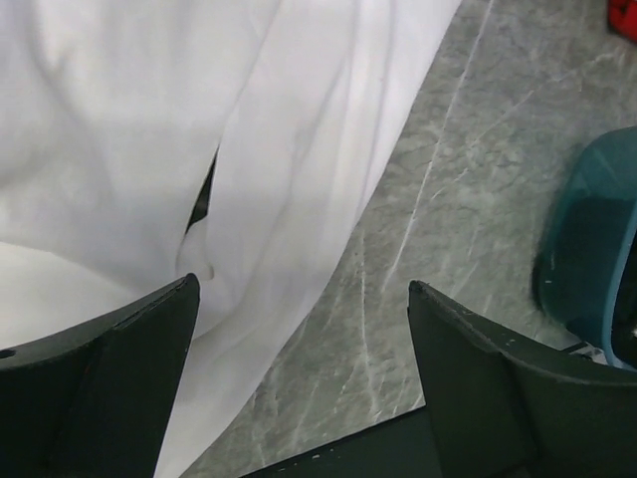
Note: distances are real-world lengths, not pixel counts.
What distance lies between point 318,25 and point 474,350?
0.191m

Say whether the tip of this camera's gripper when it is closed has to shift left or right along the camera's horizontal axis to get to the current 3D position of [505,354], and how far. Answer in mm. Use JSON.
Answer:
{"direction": "right", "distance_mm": 44}

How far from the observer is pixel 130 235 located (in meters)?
0.178

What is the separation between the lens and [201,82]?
18.4cm

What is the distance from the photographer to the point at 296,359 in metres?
0.242

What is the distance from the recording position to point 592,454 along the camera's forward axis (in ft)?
0.176

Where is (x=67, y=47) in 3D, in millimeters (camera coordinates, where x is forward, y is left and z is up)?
(155, 101, 78)

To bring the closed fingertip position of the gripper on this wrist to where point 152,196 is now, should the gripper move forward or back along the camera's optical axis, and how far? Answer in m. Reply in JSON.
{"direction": "forward", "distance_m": 0.032}

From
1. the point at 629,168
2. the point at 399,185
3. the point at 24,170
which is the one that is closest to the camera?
the point at 24,170

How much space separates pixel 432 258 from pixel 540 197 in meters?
0.153

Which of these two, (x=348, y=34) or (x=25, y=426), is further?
(x=348, y=34)

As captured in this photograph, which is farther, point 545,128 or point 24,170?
point 545,128

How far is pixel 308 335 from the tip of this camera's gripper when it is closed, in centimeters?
10.3

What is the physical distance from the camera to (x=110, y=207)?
0.172 meters

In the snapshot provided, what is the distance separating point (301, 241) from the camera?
227 millimetres

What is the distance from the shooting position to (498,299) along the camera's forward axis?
0.354 m

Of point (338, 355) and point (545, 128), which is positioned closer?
point (338, 355)

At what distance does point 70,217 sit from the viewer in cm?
16.5

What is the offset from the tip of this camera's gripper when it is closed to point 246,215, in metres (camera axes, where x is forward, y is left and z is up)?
(0.058, 0.032, 0.031)

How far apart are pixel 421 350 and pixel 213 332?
120mm

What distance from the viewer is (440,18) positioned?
0.258 meters

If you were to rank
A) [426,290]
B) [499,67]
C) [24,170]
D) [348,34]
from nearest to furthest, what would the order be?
[426,290] < [24,170] < [348,34] < [499,67]

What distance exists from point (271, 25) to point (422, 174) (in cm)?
14.1

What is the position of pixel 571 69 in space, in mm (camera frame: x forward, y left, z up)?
(362, -239, 162)

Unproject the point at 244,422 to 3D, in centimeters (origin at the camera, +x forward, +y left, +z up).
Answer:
(23.0, 4.3, -10.8)

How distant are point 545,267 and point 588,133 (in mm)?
152

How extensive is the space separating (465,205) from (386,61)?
13.0cm
